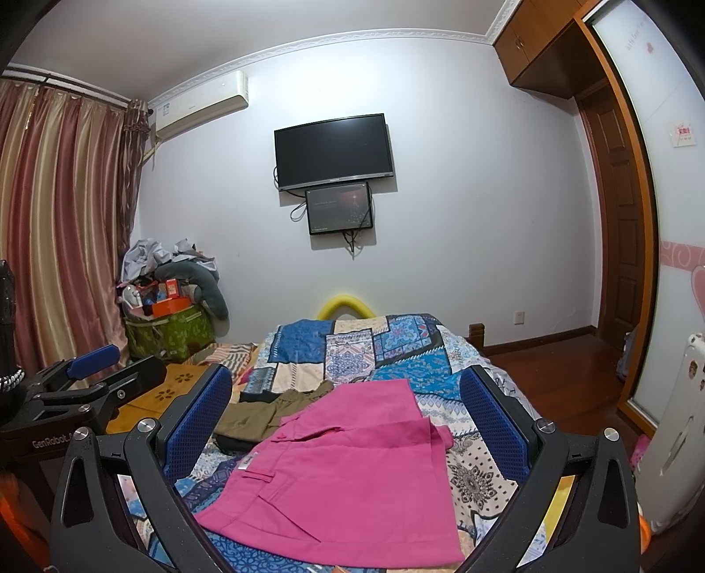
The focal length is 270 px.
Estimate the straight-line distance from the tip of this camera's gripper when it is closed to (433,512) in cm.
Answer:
27.7

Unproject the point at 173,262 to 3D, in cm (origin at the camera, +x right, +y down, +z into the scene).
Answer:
(-119.0, -20.8, 162.6)

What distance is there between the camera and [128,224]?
167.1cm

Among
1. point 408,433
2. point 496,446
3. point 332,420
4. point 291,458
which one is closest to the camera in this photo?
point 496,446

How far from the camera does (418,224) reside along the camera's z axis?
1.642m

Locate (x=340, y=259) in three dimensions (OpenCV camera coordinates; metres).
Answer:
(-0.024, -0.208, 1.736)

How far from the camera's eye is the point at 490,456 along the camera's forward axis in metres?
0.363

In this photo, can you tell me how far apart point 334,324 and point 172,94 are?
2.396 meters

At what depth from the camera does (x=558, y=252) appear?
1567mm

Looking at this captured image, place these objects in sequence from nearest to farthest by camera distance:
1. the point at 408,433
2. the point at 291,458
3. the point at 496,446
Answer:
the point at 496,446
the point at 291,458
the point at 408,433

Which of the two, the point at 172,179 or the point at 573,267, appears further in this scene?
the point at 172,179

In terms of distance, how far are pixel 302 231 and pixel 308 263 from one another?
8.44 inches

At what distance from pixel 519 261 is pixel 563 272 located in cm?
46.7

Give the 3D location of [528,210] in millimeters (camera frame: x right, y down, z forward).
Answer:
(1300, -577, 1537)

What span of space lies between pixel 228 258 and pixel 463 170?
1718mm

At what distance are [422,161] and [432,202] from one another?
0.285 meters

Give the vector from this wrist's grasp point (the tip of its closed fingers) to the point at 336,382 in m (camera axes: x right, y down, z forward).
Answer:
(-0.027, 0.246, 0.692)

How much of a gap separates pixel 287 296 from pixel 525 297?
1.708 metres

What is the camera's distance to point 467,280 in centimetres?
168.4

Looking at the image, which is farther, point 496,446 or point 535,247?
point 535,247

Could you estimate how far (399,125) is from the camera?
1519 mm

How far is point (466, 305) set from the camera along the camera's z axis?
67.65 inches

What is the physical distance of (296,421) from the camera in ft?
1.623

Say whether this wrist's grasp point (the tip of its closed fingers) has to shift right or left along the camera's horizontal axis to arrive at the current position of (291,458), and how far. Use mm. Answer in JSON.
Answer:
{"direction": "left", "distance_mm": 82}

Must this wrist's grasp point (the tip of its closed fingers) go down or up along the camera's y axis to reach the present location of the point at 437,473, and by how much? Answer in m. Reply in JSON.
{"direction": "down", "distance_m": 0.224}

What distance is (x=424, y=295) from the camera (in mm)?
1729

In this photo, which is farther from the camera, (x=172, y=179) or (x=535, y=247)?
(x=172, y=179)
